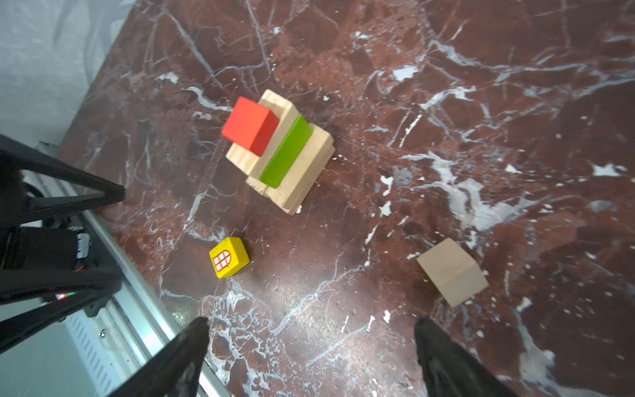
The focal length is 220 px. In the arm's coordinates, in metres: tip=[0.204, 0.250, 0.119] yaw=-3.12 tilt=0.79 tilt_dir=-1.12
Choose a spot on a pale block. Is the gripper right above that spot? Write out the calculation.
Pale block: at (453, 270)
Spot straight below the gripper: (355, 291)
Error right in the image ≈ 0.072 m
Error up in the image ≈ 0.018 m
Image right, in the arm's axes = (cos(yaw), sin(yaw)) = (cos(-3.12), sin(-3.12)) = (-1.000, -0.022)
Image up, in the arm's axes = (-sin(yaw), cos(yaw)) = (0.022, -1.000)
Move = error right × image right + error up × image up = 0.072 × (-1.000, -0.022) + 0.018 × (0.022, -1.000) = (-0.072, -0.020) m
New position = tip + move = (0.204, 0.250) + (-0.072, -0.020) = (0.132, 0.230) m
Distance to move = √((-0.072)² + (-0.020)²) = 0.075 m
Lined up (within 0.02 m)? 0.075 ≥ 0.02, so no
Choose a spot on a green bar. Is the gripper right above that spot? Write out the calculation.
Green bar: at (296, 138)
Spot straight below the gripper: (355, 291)
Error right in the image ≈ -0.034 m
Error up in the image ≈ 0.118 m
Image right, in the arm's axes = (cos(yaw), sin(yaw)) = (cos(-3.12), sin(-3.12)) = (-1.000, -0.022)
Image up, in the arm's axes = (-sin(yaw), cos(yaw)) = (0.022, -1.000)
Move = error right × image right + error up × image up = -0.034 × (-1.000, -0.022) + 0.118 × (0.022, -1.000) = (0.037, -0.117) m
New position = tip + move = (0.204, 0.250) + (0.037, -0.117) = (0.241, 0.133) m
Distance to move = √(0.037² + (-0.117)²) = 0.123 m
Lined up (within 0.02 m)? 0.123 ≥ 0.02, so no
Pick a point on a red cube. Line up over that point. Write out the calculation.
Red cube: at (250, 127)
Spot straight below the gripper: (355, 291)
Error right in the image ≈ -0.050 m
Error up in the image ≈ 0.108 m
Image right, in the arm's axes = (cos(yaw), sin(yaw)) = (cos(-3.12), sin(-3.12)) = (-1.000, -0.022)
Image up, in the arm's axes = (-sin(yaw), cos(yaw)) = (0.022, -1.000)
Move = error right × image right + error up × image up = -0.050 × (-1.000, -0.022) + 0.108 × (0.022, -1.000) = (0.052, -0.107) m
New position = tip + move = (0.204, 0.250) + (0.052, -0.107) = (0.256, 0.143) m
Distance to move = √(0.052² + (-0.107)²) = 0.119 m
Lined up to begin with (within 0.02 m)? 0.119 ≥ 0.02, so no
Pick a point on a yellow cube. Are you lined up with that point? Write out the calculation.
Yellow cube: at (228, 255)
Spot straight below the gripper: (355, 291)
Error right in the image ≈ -0.121 m
Error up in the image ≈ 0.029 m
Image right, in the arm's axes = (cos(yaw), sin(yaw)) = (cos(-3.12), sin(-3.12)) = (-1.000, -0.022)
Image up, in the arm's axes = (-sin(yaw), cos(yaw)) = (0.022, -1.000)
Move = error right × image right + error up × image up = -0.121 × (-1.000, -0.022) + 0.029 × (0.022, -1.000) = (0.122, -0.026) m
New position = tip + move = (0.204, 0.250) + (0.122, -0.026) = (0.326, 0.224) m
Distance to move = √(0.122² + (-0.026)²) = 0.125 m
Lined up (within 0.02 m)? 0.125 ≥ 0.02, so no
